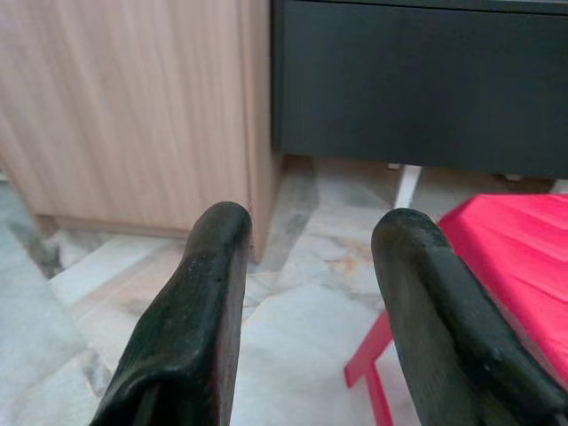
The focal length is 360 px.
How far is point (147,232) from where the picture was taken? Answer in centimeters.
It's about 89 cm away.
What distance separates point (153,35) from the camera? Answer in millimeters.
Depth: 567 mm.
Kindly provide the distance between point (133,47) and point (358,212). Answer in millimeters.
Close to 717 mm.
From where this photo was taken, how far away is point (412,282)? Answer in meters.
Estimated at 0.08 m.
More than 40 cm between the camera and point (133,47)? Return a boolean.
True
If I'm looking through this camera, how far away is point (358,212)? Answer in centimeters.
Roughly 106 cm.
